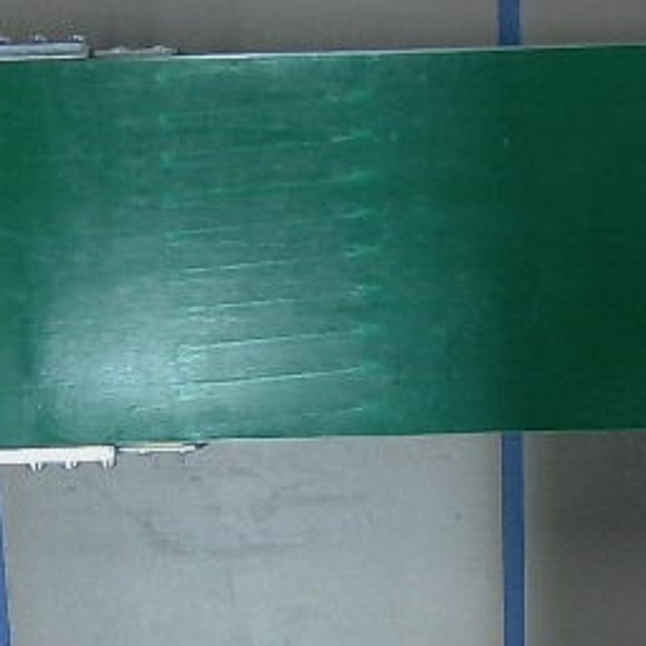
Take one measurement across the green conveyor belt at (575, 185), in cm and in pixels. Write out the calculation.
Actual size: about 14.5 cm
Endpoints: (572, 49), (581, 426)
Size in pixels = sqrt((581 - 572)^2 + (426 - 49)^2) = 377 px
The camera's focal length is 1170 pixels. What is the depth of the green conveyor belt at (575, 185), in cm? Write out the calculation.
Distance from the camera = focal length * actual size / size in pixels = 1170 * 14.5 / 377 = 45.0 cm
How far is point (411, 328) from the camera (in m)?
0.461
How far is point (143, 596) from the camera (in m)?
0.549
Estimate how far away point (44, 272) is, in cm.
45.8
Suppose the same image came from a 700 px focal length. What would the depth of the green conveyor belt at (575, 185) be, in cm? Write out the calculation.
Distance from the camera = focal length * actual size / size in pixels = 700 * 14.5 / 377 = 26.9 cm
